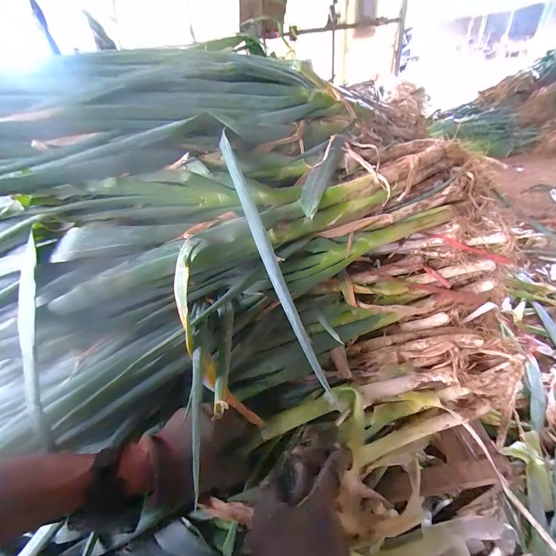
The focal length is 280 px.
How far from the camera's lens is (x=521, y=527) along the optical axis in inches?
20.61

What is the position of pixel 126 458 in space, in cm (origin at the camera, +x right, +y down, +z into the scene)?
(-17.3, 20.5, 31.7)

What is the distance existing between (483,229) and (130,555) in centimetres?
73.8

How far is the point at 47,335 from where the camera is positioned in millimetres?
361

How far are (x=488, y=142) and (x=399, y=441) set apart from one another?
267.6 centimetres

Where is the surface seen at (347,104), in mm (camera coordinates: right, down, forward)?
(128, -322, 517)

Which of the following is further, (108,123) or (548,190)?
(548,190)

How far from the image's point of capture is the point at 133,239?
0.364 metres

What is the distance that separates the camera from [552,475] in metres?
0.615

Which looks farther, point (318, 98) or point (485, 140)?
point (485, 140)

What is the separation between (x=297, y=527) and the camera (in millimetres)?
242

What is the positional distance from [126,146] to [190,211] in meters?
0.122

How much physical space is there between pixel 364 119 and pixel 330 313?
406mm

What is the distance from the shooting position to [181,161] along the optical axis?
1.321ft

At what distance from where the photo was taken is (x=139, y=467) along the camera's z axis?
0.315 meters

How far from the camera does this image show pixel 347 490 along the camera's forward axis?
1.303 feet

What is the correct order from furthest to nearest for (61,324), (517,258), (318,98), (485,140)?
(485,140) → (517,258) → (318,98) → (61,324)

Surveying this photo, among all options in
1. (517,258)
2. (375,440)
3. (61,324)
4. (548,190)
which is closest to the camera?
(61,324)

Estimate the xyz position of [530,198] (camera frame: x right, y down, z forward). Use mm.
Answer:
(1518, -478, 1676)

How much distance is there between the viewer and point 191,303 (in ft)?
1.404

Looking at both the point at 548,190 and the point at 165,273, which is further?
the point at 548,190

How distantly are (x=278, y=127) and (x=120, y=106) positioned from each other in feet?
0.740

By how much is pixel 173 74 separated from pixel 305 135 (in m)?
0.217
